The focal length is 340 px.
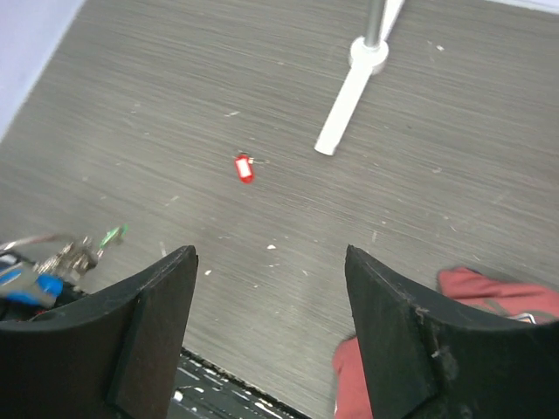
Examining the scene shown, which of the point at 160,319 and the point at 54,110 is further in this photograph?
the point at 54,110

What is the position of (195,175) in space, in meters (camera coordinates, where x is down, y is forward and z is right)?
(-0.065, 0.577, -0.134)

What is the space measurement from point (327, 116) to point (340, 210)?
159 millimetres

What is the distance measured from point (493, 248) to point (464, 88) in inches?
9.87

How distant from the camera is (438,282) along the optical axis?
18.61 inches

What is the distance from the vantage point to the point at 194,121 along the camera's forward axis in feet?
1.97

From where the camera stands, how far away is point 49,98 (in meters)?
0.67

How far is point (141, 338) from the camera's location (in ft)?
0.30

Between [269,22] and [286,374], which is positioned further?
[269,22]

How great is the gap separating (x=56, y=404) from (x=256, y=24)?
2.243 feet

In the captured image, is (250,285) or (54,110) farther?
(54,110)

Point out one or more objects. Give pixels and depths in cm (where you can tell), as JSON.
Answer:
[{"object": "blue key", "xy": [25, 287]}, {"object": "red tag", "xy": [244, 168], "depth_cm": 55.9}]

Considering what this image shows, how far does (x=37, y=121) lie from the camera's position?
2.183 feet

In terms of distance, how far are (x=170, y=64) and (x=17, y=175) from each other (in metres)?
0.36

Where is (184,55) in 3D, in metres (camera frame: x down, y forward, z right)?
(-0.296, 0.639, -0.169)

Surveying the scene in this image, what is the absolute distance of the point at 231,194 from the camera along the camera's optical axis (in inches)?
21.93

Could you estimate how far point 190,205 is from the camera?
1.853 ft

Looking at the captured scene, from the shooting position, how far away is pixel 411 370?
79 mm
